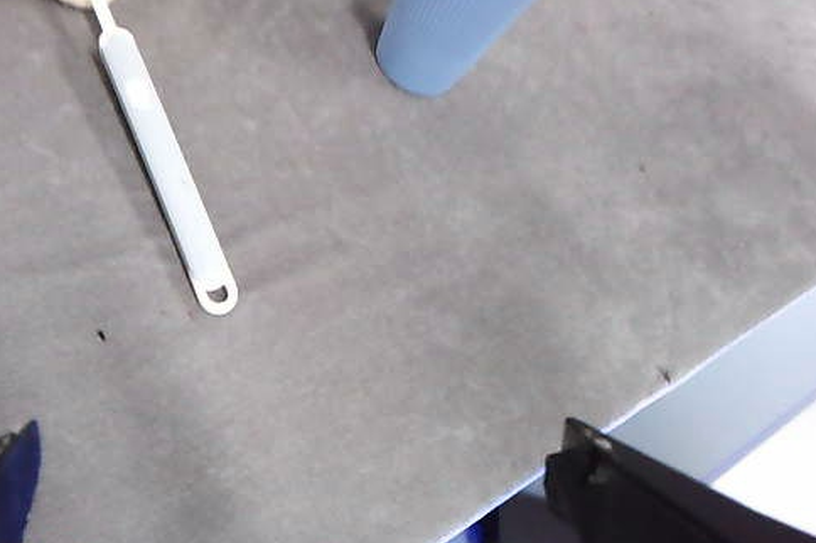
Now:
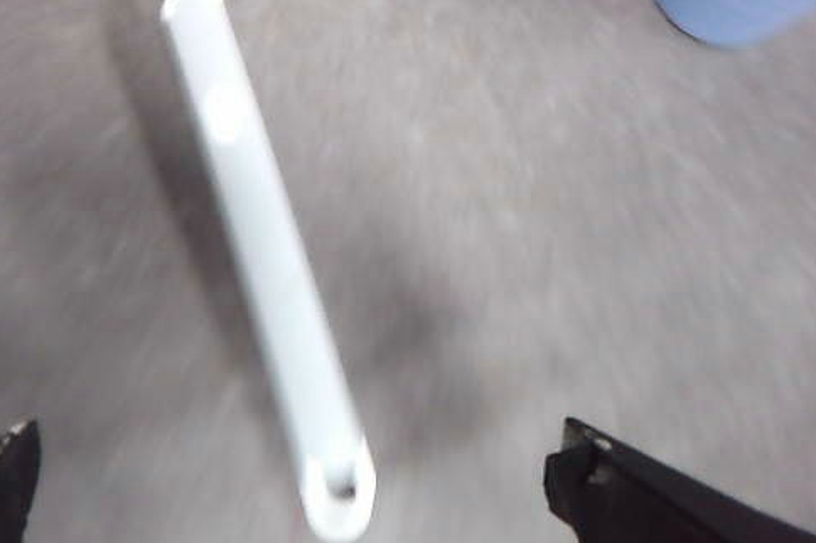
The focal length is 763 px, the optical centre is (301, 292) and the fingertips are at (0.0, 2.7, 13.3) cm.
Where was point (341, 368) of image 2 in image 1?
[213, 233]
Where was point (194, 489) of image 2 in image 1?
[129, 292]
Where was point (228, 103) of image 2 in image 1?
[140, 88]
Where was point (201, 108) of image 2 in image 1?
[124, 90]
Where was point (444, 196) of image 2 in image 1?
[268, 157]
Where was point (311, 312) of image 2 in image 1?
[195, 199]
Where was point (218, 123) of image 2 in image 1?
[135, 98]
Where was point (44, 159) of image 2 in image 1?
[24, 120]
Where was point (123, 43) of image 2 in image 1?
[69, 64]
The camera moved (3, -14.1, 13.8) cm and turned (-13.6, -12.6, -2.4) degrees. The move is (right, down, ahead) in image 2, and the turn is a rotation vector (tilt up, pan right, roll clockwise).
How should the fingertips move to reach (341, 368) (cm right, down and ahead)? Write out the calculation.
Match in image 1: (213, 233)
Lens distortion: small
Corrected for the turn = (213, 233) rotated by (13.6, 12.6, 2.4) degrees = (389, 43)
Disparity in y = 43 - 368 = -325 px
Pixels from centre = 43 - 292 = -249 px
Depth = (focal length · move down - pixels from centre · move ahead) / disparity = (763 · (-14.1) - (-249) · 13.8) / (-325) = (-10758.3 - (-3436.2)) / (-325) = -7322.1 / (-325) = 22.5 cm
Right of the camera = (x - centre x) · depth / focal length = (341 - 301) · 22.5 / 763 = 1.2 cm
Down from the camera = (y - centre y) · depth / focal length = (368 - 292) · 22.5 / 763 = 2.2 cm
Offset = (right, down, depth) - fingertips = (1.2, 2.2, 22.5) - (0.0, 2.7, 13.3) = (1.2, -0.5, 9.2) cm
Between the fingers? no
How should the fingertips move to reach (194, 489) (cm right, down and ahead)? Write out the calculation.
Match in image 1: (129, 292)
Lens distortion: small
Corrected for the turn = (129, 292) rotated by (13.6, 12.6, 2.4) degrees = (302, 105)
Disparity in y = 105 - 489 = -384 px
Pixels from centre = 105 - 292 = -187 px
Depth = (focal length · move down - pixels from centre · move ahead) / disparity = (763 · (-14.1) - (-187) · 13.8) / (-384) = (-10758.3 - (-2580.6)) / (-384) = -8177.7 / (-384) = 21.3 cm
Right of the camera = (x - centre x) · depth / focal length = (194 - 301) · 21.3 / 763 = -3.0 cm
Down from the camera = (y - centre y) · depth / focal length = (489 - 292) · 21.3 / 763 = 5.5 cm
Offset = (right, down, depth) - fingertips = (-3.0, 5.5, 21.3) - (0.0, 2.7, 13.3) = (-3.0, 2.8, 8.0) cm
Between the fingers? no
